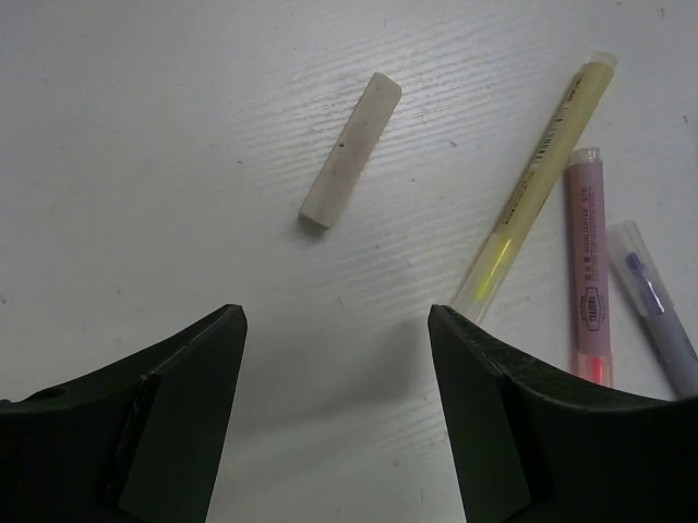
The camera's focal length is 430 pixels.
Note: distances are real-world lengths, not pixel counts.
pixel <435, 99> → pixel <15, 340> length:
17.8 cm
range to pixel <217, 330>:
11.9 cm
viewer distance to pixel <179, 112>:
15.3 cm
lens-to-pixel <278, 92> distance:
15.6 cm
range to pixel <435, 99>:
16.2 cm
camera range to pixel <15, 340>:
15.1 cm
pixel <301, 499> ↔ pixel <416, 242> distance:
10.9 cm
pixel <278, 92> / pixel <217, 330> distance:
9.1 cm
